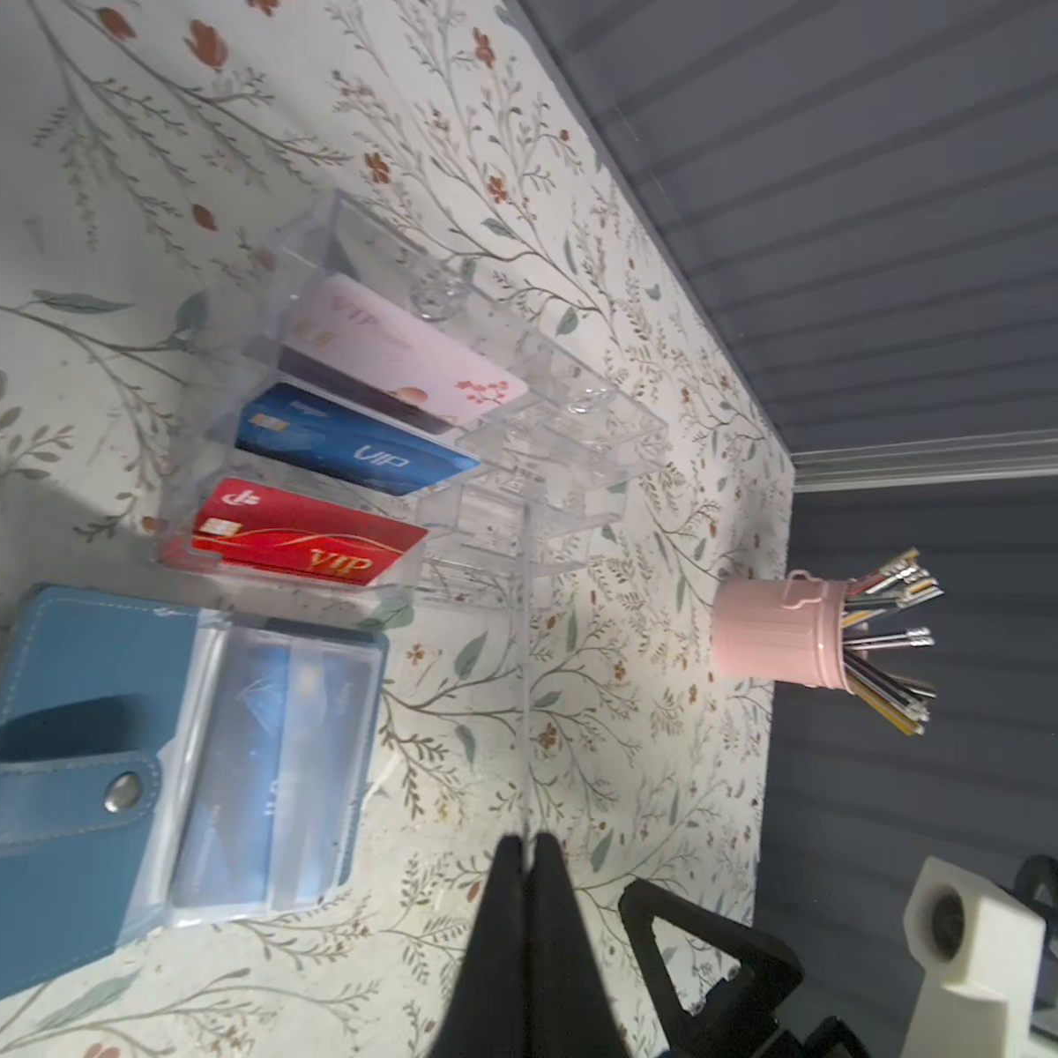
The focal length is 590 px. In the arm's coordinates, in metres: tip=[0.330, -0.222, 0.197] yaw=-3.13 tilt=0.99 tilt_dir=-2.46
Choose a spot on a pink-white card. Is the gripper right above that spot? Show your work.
Pink-white card: pixel (409, 358)
Going straight down, the gripper lands at: (154, 727)
Gap right in the image ≈ 0.053 m
Gap up in the image ≈ 0.114 m
Image right, in the arm's axes = (cos(yaw), sin(yaw)) = (cos(-3.13), sin(-3.13)) = (-1.000, -0.012)
Image up, in the arm's axes = (-sin(yaw), cos(yaw)) = (0.012, -1.000)
Move = gap right * image right + gap up * image up = 0.053 * (-1.000, -0.012) + 0.114 * (0.012, -1.000) = (-0.052, -0.115) m
New position = tip + move = (0.330, -0.222) + (-0.052, -0.115) = (0.278, -0.337) m
Distance to move = sqrt((-0.052)^2 + (-0.115)^2) = 0.126 m
Lined up (within 0.02 m)? 0.126 >= 0.02, so no
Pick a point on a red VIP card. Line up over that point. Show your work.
Red VIP card: pixel (308, 549)
Going straight down, the gripper lands at: (154, 727)
Gap right in the image ≈ 0.053 m
Gap up in the image ≈ 0.055 m
Image right, in the arm's axes = (cos(yaw), sin(yaw)) = (cos(-3.13), sin(-3.13)) = (-1.000, -0.012)
Image up, in the arm's axes = (-sin(yaw), cos(yaw)) = (0.012, -1.000)
Move = gap right * image right + gap up * image up = 0.053 * (-1.000, -0.012) + 0.055 * (0.012, -1.000) = (-0.052, -0.056) m
New position = tip + move = (0.330, -0.222) + (-0.052, -0.056) = (0.278, -0.278) m
Distance to move = sqrt((-0.052)^2 + (-0.056)^2) = 0.076 m
Lined up before the move (within 0.02 m)? 0.076 >= 0.02, so no
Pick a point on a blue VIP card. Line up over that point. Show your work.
Blue VIP card: pixel (353, 439)
Going straight down, the gripper lands at: (154, 727)
Gap right in the image ≈ 0.049 m
Gap up in the image ≈ 0.090 m
Image right, in the arm's axes = (cos(yaw), sin(yaw)) = (cos(-3.13), sin(-3.13)) = (-1.000, -0.012)
Image up, in the arm's axes = (-sin(yaw), cos(yaw)) = (0.012, -1.000)
Move = gap right * image right + gap up * image up = 0.049 * (-1.000, -0.012) + 0.090 * (0.012, -1.000) = (-0.048, -0.091) m
New position = tip + move = (0.330, -0.222) + (-0.048, -0.091) = (0.282, -0.313) m
Distance to move = sqrt((-0.048)^2 + (-0.091)^2) = 0.103 m
Lined up before the move (within 0.02 m)? 0.103 >= 0.02, so no
